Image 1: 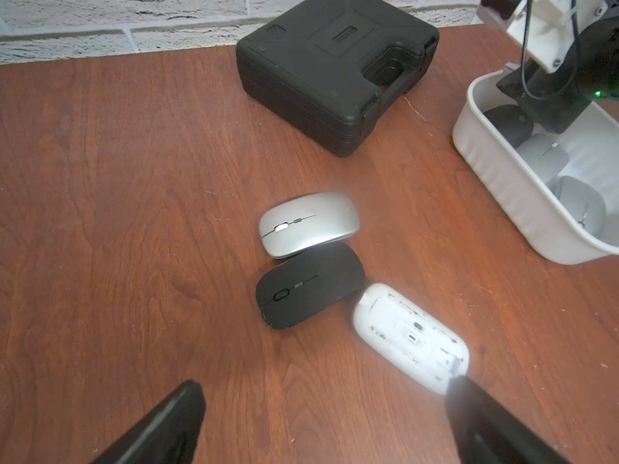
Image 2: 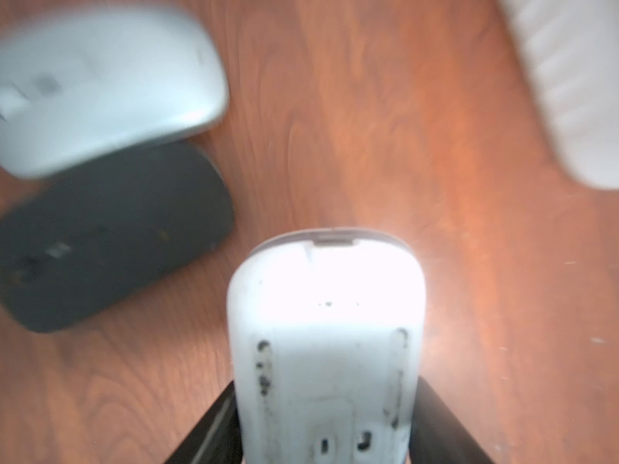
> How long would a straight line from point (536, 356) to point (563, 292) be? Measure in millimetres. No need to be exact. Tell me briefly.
Just about 45 millimeters.
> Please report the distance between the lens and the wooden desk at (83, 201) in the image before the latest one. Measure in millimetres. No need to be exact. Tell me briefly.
Roughly 314 millimeters.
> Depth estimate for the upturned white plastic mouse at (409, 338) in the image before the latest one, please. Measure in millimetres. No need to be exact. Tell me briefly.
Approximately 227 millimeters.
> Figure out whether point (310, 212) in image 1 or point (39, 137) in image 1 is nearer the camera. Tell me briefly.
I'd say point (310, 212) in image 1.
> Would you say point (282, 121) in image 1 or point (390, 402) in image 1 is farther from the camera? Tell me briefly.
It's point (282, 121) in image 1.
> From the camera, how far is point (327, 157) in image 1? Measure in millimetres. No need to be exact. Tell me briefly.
Roughly 346 millimeters from the viewpoint.
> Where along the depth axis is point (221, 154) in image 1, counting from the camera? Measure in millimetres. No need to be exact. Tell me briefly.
I'd say 346 millimeters.
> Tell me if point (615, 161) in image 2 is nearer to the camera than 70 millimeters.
No
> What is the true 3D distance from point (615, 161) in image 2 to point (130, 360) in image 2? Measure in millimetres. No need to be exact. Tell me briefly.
Around 284 millimeters.
